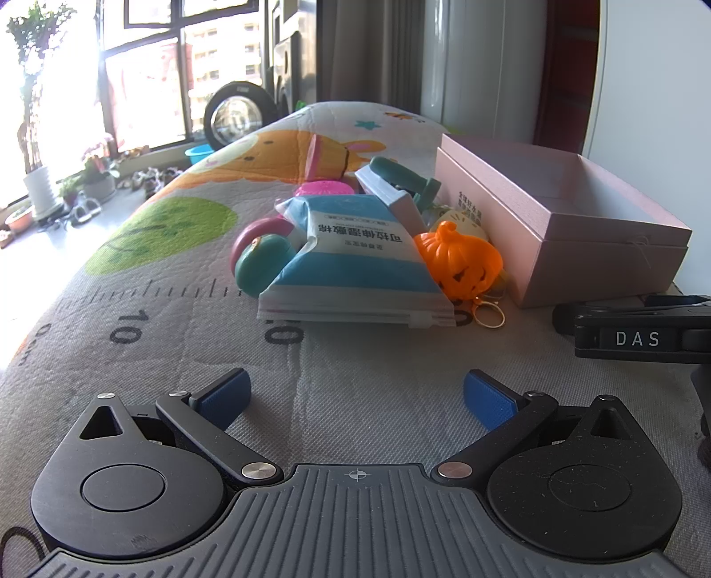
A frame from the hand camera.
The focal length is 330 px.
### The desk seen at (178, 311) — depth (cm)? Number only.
19.0

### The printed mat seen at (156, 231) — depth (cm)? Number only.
27.3

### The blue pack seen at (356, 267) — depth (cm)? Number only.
17.1

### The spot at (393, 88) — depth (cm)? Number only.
84.1

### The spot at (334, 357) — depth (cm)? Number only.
17.1

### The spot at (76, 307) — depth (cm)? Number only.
18.9

